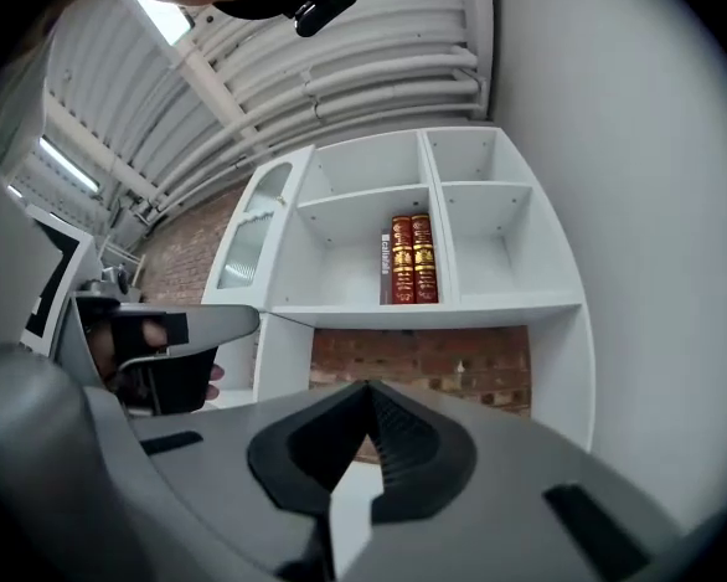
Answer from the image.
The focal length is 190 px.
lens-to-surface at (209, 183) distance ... 1377 millimeters
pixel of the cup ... cup not found
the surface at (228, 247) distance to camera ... 544 millimeters
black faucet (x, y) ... not visible
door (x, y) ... (252, 232)
